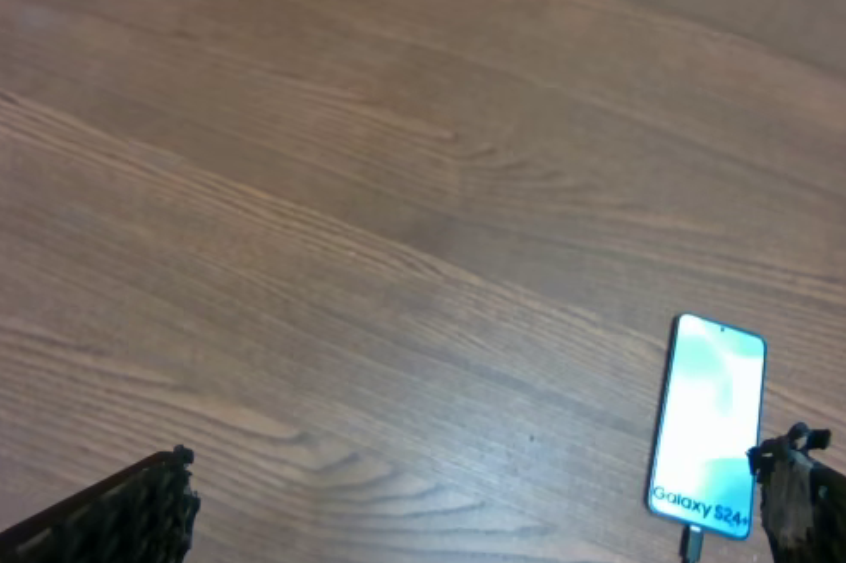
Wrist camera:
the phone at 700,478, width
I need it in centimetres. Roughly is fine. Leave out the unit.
8
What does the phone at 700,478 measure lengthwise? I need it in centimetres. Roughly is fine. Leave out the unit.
15
